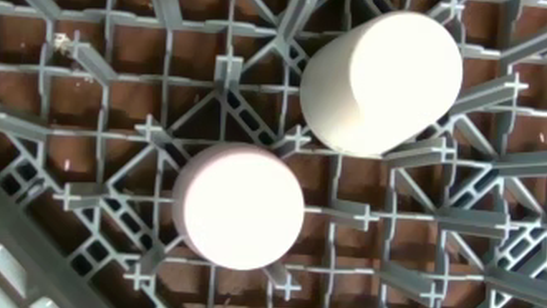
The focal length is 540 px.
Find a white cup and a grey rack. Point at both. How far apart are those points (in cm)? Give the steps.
White cup: pixel (382, 77), depth ≈ 25.8 cm
Grey rack: pixel (508, 171), depth ≈ 34.5 cm
Difference across the image ≈ 11.0 cm
Depth difference = 34.5 − 25.8 = 8.7 cm
Distance = √(difference across the image² + depth difference²) = √(11.0² + 8.7²) = 14.0 cm
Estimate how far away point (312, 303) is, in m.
0.360
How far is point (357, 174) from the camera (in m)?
0.355
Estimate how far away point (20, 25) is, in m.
0.344
